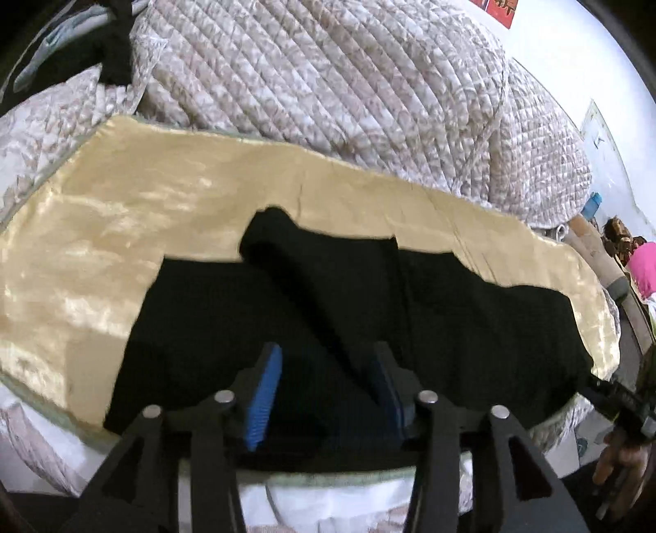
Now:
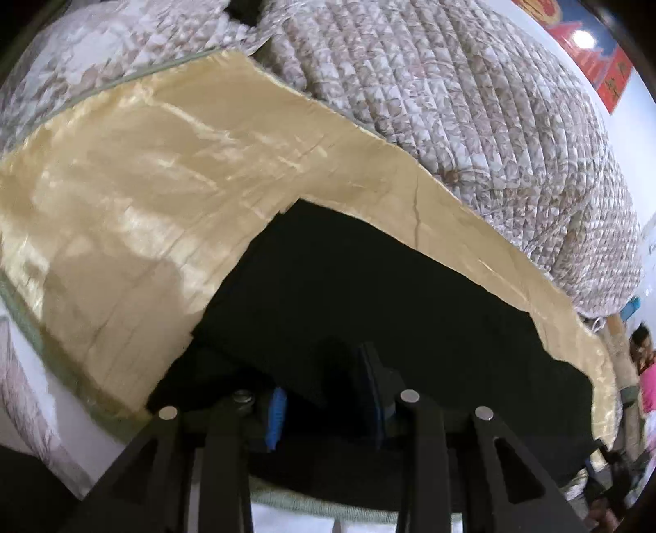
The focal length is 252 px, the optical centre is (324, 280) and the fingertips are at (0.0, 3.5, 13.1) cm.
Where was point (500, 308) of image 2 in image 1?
[411, 258]
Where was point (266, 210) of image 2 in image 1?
[157, 260]
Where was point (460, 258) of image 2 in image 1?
[359, 226]
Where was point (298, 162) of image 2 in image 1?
[185, 202]
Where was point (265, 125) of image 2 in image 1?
[153, 180]
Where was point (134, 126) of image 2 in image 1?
[53, 227]
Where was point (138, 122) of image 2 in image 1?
[55, 222]
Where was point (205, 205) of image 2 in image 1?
[113, 275]
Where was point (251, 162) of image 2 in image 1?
[143, 222]
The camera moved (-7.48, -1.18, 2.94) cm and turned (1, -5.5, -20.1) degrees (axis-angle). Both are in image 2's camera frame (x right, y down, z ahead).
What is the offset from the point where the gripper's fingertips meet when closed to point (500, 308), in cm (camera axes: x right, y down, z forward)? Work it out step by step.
Same point in image 1: (411, 258)
Lens distortion: too large to triangulate
Depth ≈ 23.3 cm
Right of the camera ≈ 19.9 cm
Down from the camera ≈ 3.1 cm
From the fingertips = (right, down, depth) - fingertips = (19.9, 3.1, 23.3) - (0.0, 3.5, 13.1) = (19.9, -0.4, 10.2) cm
Would the fingertips close on that exact spot? no
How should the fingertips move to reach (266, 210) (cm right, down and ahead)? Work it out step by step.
Same point in image 1: (157, 260)
Lens distortion: too large to triangulate
Depth ≈ 17.6 cm
Right of the camera ≈ -4.2 cm
Down from the camera ≈ -5.1 cm
From the fingertips = (right, down, depth) - fingertips = (-4.2, -5.1, 17.6) - (0.0, 3.5, 13.1) = (-4.2, -8.6, 4.5) cm
Would the fingertips close on that exact spot? no
